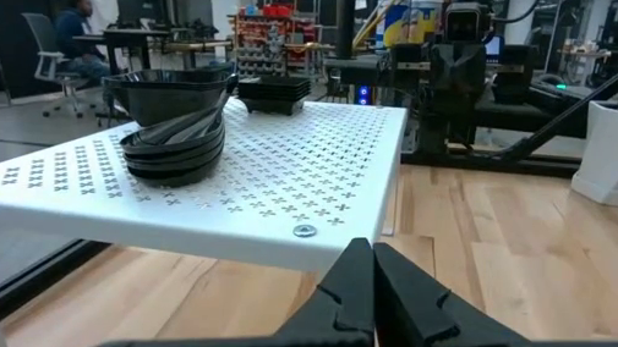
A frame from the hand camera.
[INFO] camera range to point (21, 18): 3.76 m.
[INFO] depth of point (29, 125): 3.01 m.
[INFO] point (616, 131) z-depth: 0.61 m.
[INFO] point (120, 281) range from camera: 0.45 m.
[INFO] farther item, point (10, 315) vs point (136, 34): Point (136, 34).
